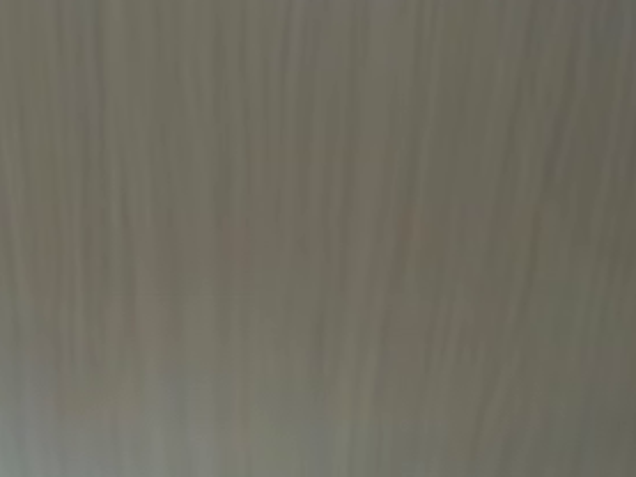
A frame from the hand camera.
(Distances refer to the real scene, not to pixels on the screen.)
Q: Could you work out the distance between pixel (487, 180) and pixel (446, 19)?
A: 6.8cm or so.
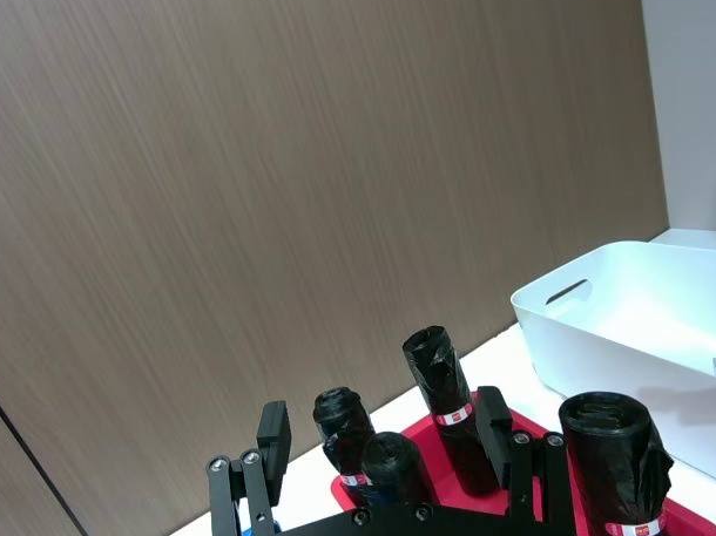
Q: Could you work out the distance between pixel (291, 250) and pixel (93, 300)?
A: 21.2cm or so.
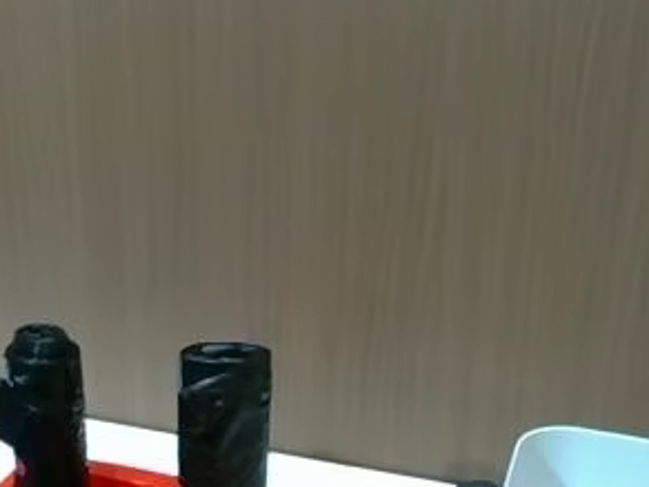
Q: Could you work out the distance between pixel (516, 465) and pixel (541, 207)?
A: 17.8cm or so.
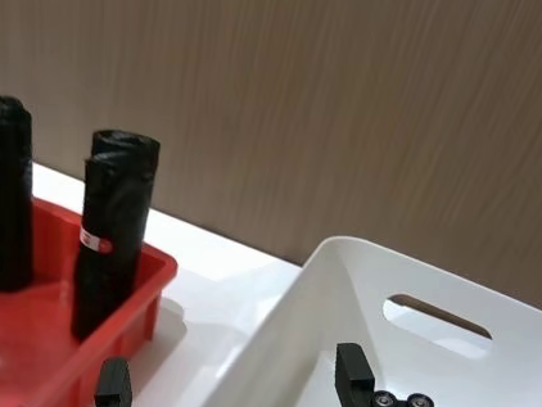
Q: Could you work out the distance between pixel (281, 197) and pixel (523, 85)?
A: 23.4cm or so.
